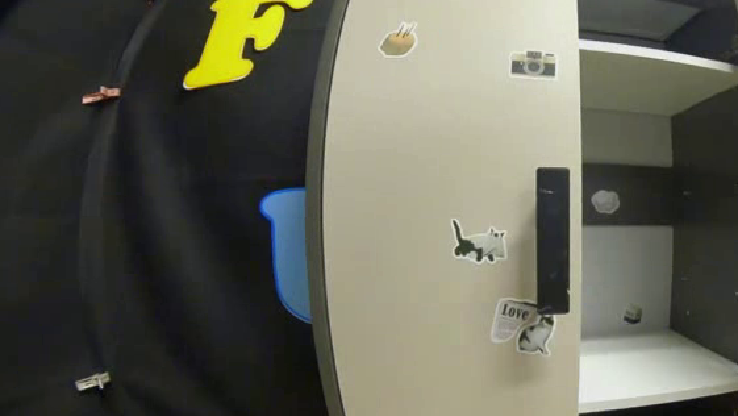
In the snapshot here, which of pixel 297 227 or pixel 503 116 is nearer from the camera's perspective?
pixel 503 116

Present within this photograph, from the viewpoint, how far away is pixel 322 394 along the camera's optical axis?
0.841 m

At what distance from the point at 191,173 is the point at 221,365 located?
476 mm

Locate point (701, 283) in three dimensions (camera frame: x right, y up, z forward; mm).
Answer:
(512, -123, 494)

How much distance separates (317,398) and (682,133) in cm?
94.2

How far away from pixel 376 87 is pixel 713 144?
48.3cm

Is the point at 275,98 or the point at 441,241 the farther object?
the point at 275,98

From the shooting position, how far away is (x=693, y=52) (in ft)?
1.608

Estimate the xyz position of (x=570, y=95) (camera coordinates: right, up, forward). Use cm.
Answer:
(19.2, 13.8, 38.3)

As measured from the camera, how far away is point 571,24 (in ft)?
1.286

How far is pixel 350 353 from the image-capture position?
416 millimetres

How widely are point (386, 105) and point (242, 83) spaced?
0.624 meters

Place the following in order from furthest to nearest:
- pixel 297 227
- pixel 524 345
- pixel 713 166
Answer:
1. pixel 297 227
2. pixel 713 166
3. pixel 524 345

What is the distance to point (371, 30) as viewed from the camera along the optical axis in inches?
17.22

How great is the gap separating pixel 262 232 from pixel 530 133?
0.639m

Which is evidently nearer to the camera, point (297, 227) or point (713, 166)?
point (713, 166)

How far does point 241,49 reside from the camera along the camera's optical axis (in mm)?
922

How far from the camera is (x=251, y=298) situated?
0.877 metres

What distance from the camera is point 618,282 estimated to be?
62.9 centimetres

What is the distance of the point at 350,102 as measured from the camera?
0.430 m

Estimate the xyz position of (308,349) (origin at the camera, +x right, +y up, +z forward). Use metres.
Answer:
(-0.146, -0.325, 0.853)

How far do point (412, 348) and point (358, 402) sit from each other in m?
0.096

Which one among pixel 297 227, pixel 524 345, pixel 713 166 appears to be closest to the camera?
pixel 524 345
